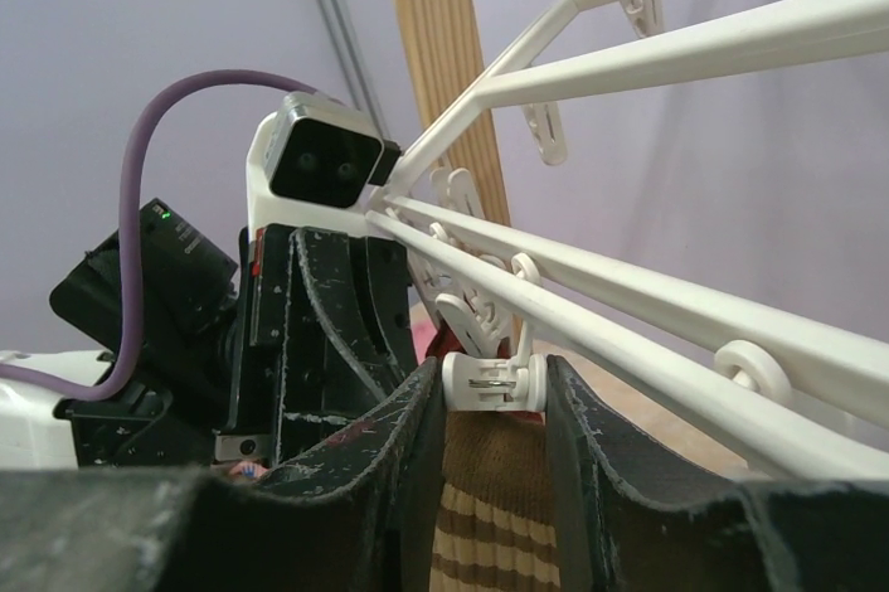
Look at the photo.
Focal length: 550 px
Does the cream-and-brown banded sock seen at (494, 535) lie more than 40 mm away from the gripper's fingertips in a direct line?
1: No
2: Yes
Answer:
2
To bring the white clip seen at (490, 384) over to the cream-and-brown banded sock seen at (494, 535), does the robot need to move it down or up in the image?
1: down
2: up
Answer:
1
